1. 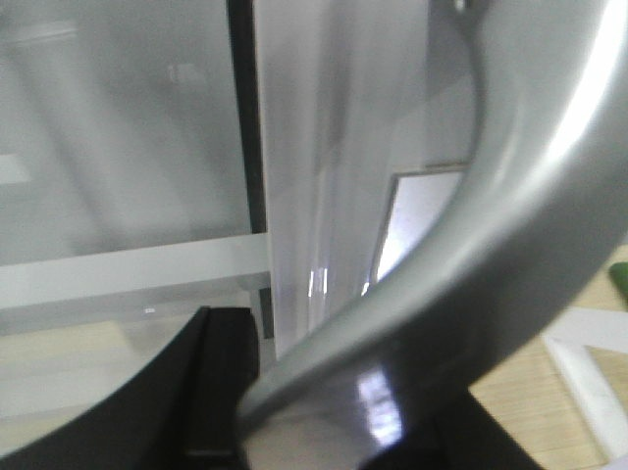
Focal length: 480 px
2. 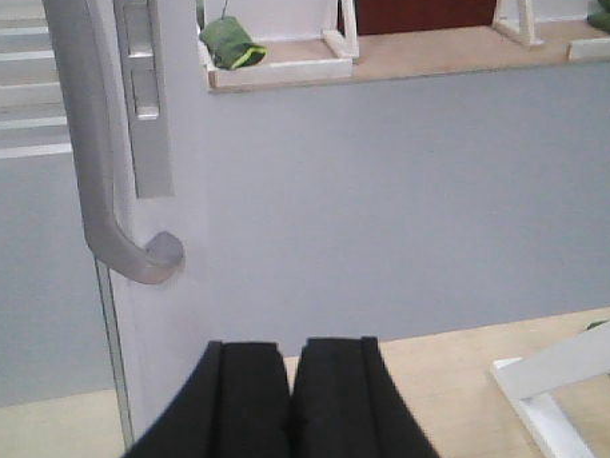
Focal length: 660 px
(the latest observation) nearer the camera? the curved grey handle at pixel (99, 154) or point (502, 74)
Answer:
curved grey handle at pixel (99, 154)
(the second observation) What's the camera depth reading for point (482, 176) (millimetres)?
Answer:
2130
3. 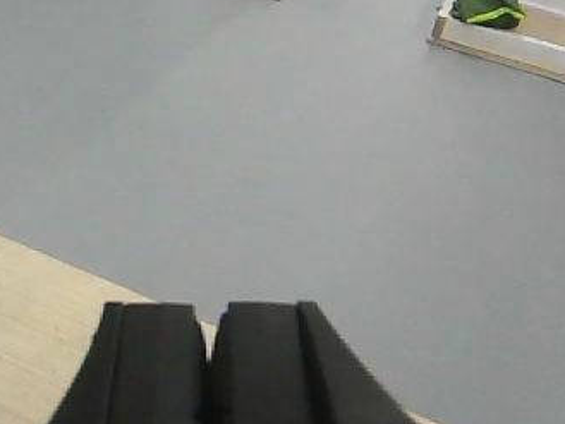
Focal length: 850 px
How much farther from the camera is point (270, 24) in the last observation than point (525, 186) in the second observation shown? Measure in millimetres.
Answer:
454
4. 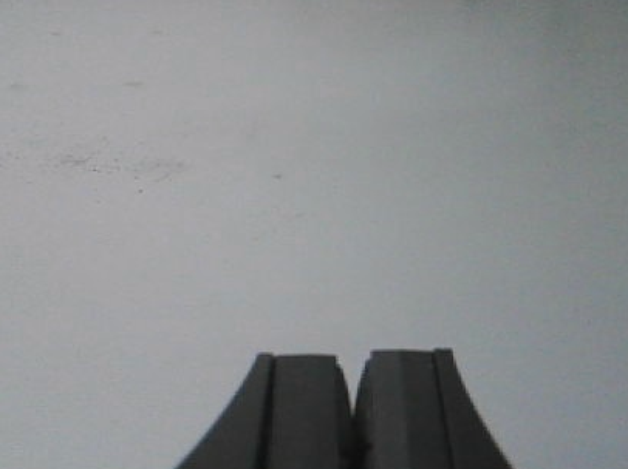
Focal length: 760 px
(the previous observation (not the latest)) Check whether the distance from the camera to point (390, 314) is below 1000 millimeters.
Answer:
Nope
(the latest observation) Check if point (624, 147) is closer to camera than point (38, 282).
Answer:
Nope
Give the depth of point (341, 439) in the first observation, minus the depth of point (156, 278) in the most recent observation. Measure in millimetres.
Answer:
-1523
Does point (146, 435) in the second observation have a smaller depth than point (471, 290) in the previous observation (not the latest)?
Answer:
Yep
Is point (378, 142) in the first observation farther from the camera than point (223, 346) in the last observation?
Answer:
Nope
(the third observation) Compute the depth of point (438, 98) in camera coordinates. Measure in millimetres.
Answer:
2358
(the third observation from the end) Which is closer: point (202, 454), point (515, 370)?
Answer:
point (202, 454)
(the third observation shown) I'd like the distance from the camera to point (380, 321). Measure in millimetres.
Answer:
1626
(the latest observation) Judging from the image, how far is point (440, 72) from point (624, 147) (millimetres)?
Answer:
676
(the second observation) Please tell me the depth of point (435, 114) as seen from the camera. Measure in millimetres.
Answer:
2485
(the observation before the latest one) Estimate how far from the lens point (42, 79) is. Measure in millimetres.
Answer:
2075
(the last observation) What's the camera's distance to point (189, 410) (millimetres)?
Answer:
1289
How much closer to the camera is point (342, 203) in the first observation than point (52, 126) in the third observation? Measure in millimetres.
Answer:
1761
